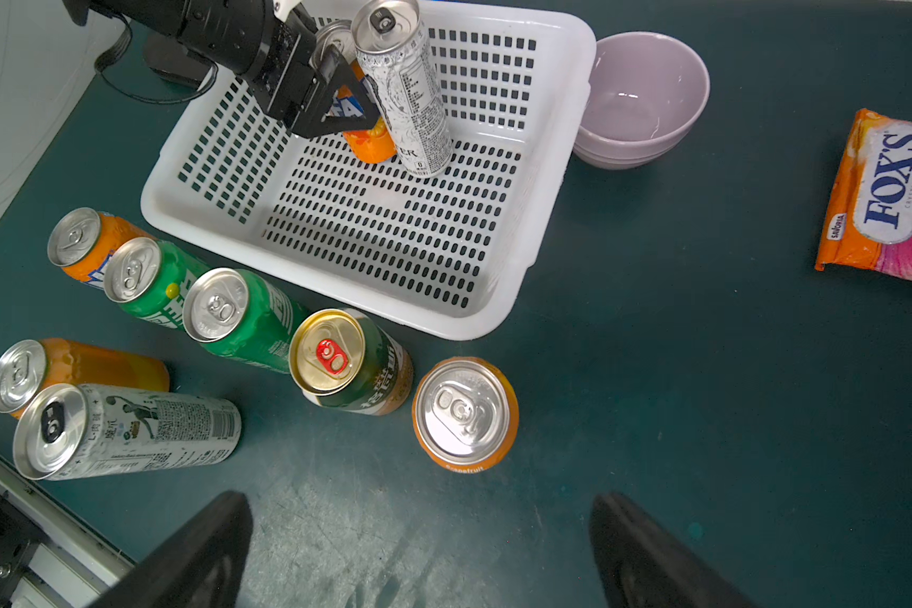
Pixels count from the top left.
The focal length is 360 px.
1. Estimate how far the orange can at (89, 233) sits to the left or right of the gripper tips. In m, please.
left by 0.292 m
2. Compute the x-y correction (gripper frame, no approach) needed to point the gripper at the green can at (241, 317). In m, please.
left by 0.126 m and down by 0.032 m
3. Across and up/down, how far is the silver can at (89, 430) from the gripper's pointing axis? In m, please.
left by 0.206 m and down by 0.076 m
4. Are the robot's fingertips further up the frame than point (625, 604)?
yes
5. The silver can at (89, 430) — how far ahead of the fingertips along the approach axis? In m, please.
roughly 0.106 m
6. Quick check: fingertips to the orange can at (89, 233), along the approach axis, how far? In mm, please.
roughly 250 mm
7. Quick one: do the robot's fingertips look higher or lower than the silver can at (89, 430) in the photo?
lower
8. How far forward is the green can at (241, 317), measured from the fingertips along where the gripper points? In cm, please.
roughly 16.8 cm
